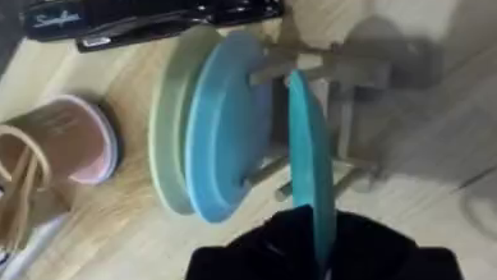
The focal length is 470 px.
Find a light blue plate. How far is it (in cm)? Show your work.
Pixel: (229, 116)
Endpoints: (215, 221), (242, 31)
Size in the image = sqrt((242 - 215)^2 + (221 - 31)^2) = 192 px
True size ≈ 10.5 cm
Depth = focal length * true size / size in the image = 470 * 10.5 / 192 = 25.7 cm
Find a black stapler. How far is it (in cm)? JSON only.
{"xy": [138, 13], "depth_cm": 30.2}
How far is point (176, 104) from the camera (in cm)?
23.3
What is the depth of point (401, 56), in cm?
29.4
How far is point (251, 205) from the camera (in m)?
0.376
